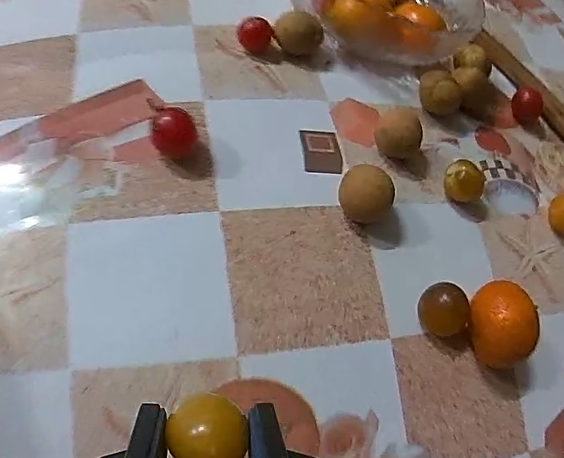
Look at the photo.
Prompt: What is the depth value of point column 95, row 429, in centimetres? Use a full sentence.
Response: From the lens, point column 95, row 429 is about 15.3 centimetres away.

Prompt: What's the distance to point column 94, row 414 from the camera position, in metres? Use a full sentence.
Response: Looking through the camera, point column 94, row 414 is about 0.155 metres away.

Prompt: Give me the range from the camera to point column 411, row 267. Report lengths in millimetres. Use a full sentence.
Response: The z-distance from the camera to point column 411, row 267 is 212 millimetres.

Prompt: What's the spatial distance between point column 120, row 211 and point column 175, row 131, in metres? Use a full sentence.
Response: Going straight from point column 120, row 211 to point column 175, row 131 covers 0.042 metres.

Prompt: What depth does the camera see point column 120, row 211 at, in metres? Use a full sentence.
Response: Point column 120, row 211 lies at roughly 0.195 metres from the camera.

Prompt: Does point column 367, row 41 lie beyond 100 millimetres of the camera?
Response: yes

